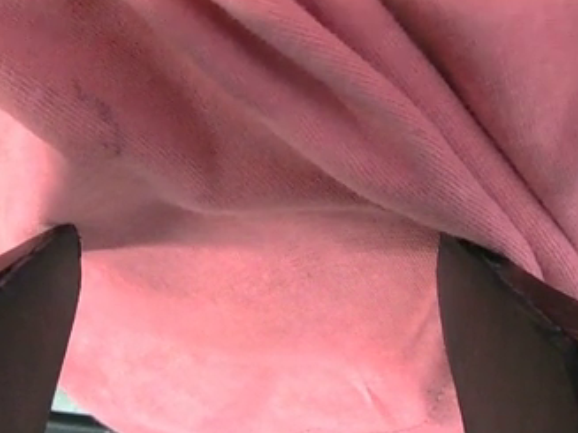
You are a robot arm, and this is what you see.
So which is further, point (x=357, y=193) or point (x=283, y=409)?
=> Point (x=283, y=409) is deeper.
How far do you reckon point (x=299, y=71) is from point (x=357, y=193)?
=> Somewhere around 2.5 centimetres.
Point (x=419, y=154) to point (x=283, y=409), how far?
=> Around 10.0 centimetres, point to point.
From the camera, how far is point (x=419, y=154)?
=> Maybe 11.5 centimetres.
